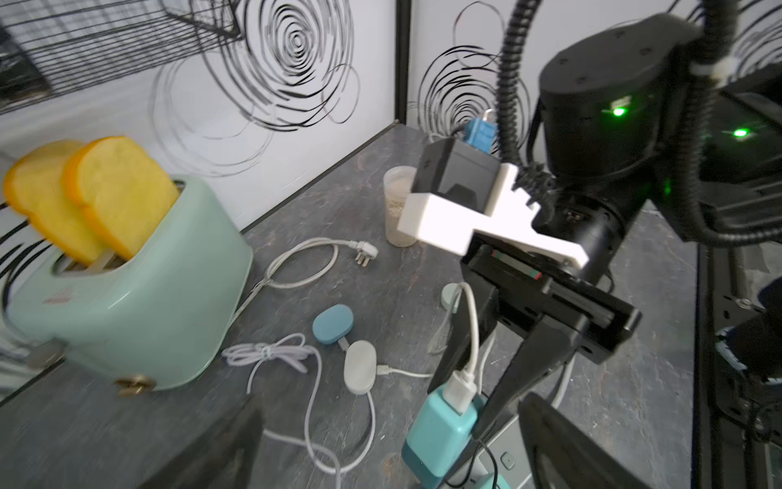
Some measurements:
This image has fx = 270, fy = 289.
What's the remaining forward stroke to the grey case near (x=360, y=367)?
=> 7.2 inches.
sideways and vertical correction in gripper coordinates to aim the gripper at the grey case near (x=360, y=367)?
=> 1.4 inches left, 7.8 inches down.
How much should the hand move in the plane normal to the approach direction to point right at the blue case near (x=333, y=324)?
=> 3.1 inches left, 7.1 inches down.
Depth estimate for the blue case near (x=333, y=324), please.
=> 15.3 inches.
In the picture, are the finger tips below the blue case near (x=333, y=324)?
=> Yes.
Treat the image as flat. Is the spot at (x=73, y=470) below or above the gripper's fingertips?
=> Below.
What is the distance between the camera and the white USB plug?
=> 5.9 inches.
